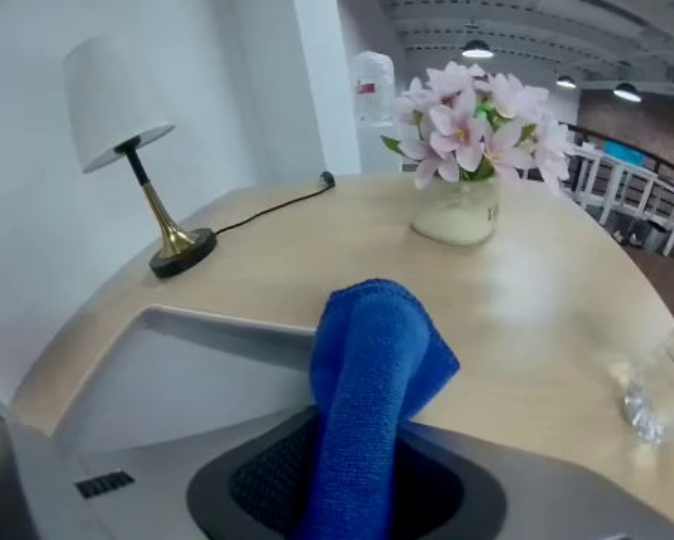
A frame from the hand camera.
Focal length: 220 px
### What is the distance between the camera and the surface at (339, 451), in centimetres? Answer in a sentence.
As far as I can tell, the surface at (339, 451) is 6.3 centimeters from the camera.

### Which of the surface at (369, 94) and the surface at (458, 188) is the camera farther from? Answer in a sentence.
As for the surface at (369, 94) and the surface at (458, 188), the farther away is the surface at (369, 94).

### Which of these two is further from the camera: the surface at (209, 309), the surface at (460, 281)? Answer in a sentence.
In terms of distance to the camera, between the surface at (209, 309) and the surface at (460, 281) the larger belongs to the surface at (209, 309).

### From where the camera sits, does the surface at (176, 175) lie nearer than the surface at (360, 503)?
no

